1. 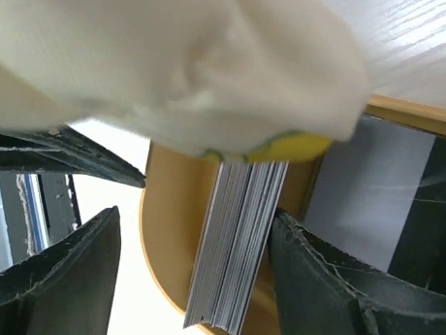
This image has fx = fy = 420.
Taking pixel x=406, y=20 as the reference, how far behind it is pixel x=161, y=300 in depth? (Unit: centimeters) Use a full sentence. Pixel x=161, y=300 is more remote from the camera than pixel x=406, y=20 by 9.2 centimeters.
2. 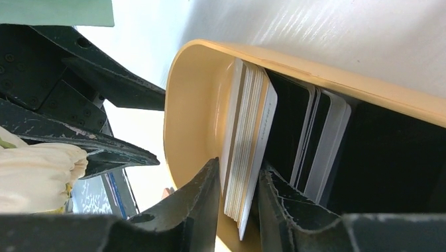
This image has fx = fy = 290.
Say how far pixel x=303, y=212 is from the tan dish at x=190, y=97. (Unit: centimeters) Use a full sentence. Taking depth into account, pixel x=303, y=212 and the tan dish at x=190, y=97 are 13.4 centimeters apart.
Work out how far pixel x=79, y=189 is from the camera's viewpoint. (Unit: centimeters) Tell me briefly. From the lens, pixel x=79, y=189 is about 74.3 centimeters away.
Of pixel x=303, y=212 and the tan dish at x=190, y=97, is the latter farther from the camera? Yes.
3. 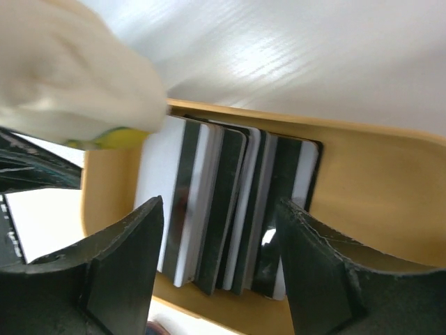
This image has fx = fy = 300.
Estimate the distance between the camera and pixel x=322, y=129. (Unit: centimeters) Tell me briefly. The depth of pixel x=322, y=129 is 15.4 centimeters.
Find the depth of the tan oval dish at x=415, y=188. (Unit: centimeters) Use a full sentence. The distance from the camera to the tan oval dish at x=415, y=188 is 13.8 centimeters.
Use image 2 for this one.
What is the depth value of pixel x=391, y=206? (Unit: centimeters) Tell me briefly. Pixel x=391, y=206 has a depth from the camera of 11.1 centimeters.
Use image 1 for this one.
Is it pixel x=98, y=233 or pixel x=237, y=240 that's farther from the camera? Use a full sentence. Of the two, pixel x=98, y=233 and pixel x=237, y=240, the farther is pixel x=237, y=240.
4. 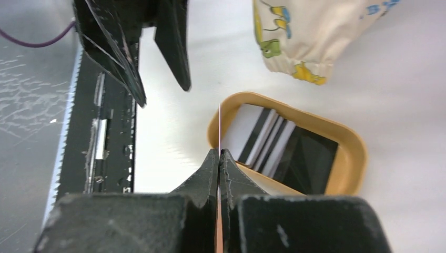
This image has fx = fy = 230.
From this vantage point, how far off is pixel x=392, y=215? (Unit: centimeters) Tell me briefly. Measured from the camera, pixel x=392, y=215 is 26.7 centimeters away.
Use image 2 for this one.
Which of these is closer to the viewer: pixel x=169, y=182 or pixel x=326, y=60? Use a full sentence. Between pixel x=169, y=182 and pixel x=326, y=60, the one more in the foreground is pixel x=326, y=60.
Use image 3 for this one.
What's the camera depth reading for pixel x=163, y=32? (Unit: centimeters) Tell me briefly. Pixel x=163, y=32 has a depth from the camera of 18.9 centimeters.
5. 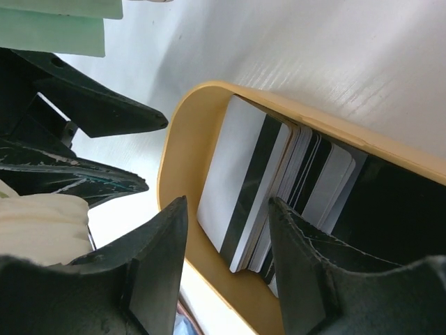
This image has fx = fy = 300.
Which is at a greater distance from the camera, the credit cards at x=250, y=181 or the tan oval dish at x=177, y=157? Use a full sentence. Comparing how far the credit cards at x=250, y=181 and the tan oval dish at x=177, y=157 are from the camera, the farther is the tan oval dish.
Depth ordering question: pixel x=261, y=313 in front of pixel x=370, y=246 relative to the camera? No.
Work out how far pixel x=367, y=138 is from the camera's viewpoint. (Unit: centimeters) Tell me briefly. Pixel x=367, y=138 appears at a camera distance of 11.6 centimeters.
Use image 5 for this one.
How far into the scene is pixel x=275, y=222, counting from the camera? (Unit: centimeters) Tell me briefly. The depth of pixel x=275, y=222 is 11.7 centimeters.
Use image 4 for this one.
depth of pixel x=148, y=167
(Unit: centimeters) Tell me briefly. In camera coordinates, pixel x=148, y=167 has a depth of 33.3 centimeters.
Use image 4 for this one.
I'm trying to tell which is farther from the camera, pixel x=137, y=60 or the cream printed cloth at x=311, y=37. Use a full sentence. Between pixel x=137, y=60 and the cream printed cloth at x=311, y=37, the one lying at greater depth is pixel x=137, y=60.
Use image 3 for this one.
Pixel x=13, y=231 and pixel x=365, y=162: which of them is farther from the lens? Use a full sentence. Between pixel x=13, y=231 and pixel x=365, y=162, the more distant from the lens is pixel x=13, y=231.
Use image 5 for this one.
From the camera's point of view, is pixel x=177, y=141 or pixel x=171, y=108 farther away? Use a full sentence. Between pixel x=171, y=108 and pixel x=177, y=141, the one lying at greater depth is pixel x=171, y=108.
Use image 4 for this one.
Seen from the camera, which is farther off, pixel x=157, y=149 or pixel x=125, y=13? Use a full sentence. Of pixel x=157, y=149 and pixel x=125, y=13, the one with the larger depth is pixel x=157, y=149.
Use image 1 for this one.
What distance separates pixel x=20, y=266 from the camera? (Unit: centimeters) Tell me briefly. The photo places pixel x=20, y=266 at a depth of 9.0 centimeters.
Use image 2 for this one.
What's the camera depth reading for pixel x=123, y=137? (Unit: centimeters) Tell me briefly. Along the camera's viewing axis, pixel x=123, y=137 is 41.4 centimeters out.
